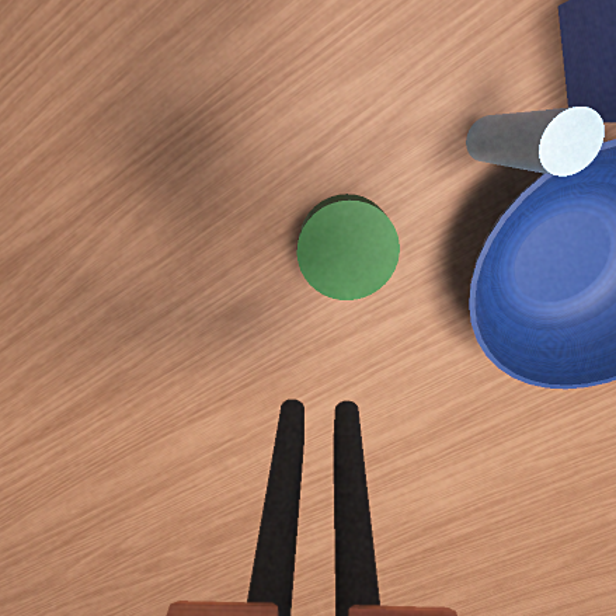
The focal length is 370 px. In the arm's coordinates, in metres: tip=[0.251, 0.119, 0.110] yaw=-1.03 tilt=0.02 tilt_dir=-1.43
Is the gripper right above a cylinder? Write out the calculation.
Cylinder: pixel (347, 247)
Spot straight below the gripper: (319, 282)
Gap right in the image ≈ 0.015 m
Gap up in the image ≈ 0.029 m
Image right, in the arm's axes = (cos(yaw), sin(yaw)) = (cos(-1.03), sin(-1.03)) = (0.515, -0.857)
Image up, in the arm's axes = (-sin(yaw), cos(yaw)) = (0.857, 0.515)
Move = gap right × image right + gap up × image up = 0.015 × (0.515, -0.857) + 0.029 × (0.857, 0.515) = (0.033, 0.002) m
New position = tip + move = (0.251, 0.119) + (0.033, 0.002) = (0.284, 0.121) m
Length of the move = √(0.033² + 0.002²) = 0.033 m
Lined up (within 0.02 m)? 0.033 ≥ 0.02, so no
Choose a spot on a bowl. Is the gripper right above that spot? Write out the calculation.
Bowl: pixel (611, 261)
Spot straight below the gripper: (319, 282)
Gap right in the image ≈ 0.181 m
Gap up in the image ≈ 0.021 m
Image right, in the arm's axes = (cos(yaw), sin(yaw)) = (cos(-1.03), sin(-1.03)) = (0.515, -0.857)
Image up, in the arm's axes = (-sin(yaw), cos(yaw)) = (0.857, 0.515)
Move = gap right × image right + gap up × image up = 0.181 × (0.515, -0.857) + 0.021 × (0.857, 0.515) = (0.111, -0.144) m
New position = tip + move = (0.251, 0.119) + (0.111, -0.144) = (0.362, -0.025) m
Length of the move = √(0.111² + (-0.144)²) = 0.182 m
Lined up (within 0.02 m)? 0.182 ≥ 0.02, so no
